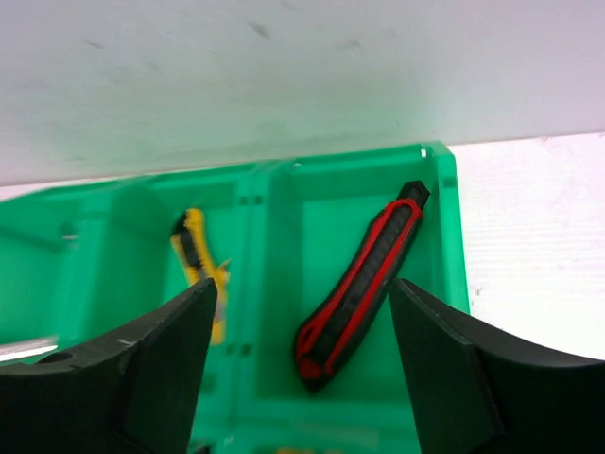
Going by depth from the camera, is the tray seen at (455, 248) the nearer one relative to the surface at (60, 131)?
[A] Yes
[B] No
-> [A] Yes
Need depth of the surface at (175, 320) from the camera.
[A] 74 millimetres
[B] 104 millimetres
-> [B] 104 millimetres
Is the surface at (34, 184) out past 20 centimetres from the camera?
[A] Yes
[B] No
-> [A] Yes
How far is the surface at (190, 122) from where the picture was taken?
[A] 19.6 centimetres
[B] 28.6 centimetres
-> [B] 28.6 centimetres
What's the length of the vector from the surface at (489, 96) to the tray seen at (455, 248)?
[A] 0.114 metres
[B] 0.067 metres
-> [A] 0.114 metres
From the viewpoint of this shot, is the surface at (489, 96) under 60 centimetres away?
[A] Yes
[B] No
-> [A] Yes
